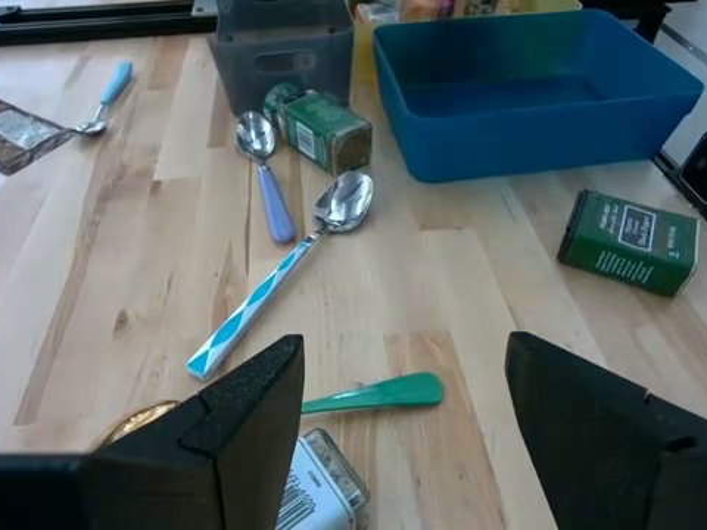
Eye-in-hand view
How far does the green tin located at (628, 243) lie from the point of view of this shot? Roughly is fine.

310 mm

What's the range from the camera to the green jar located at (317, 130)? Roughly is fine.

403 mm

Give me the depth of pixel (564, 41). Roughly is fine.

512 mm

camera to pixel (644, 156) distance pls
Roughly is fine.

425 mm

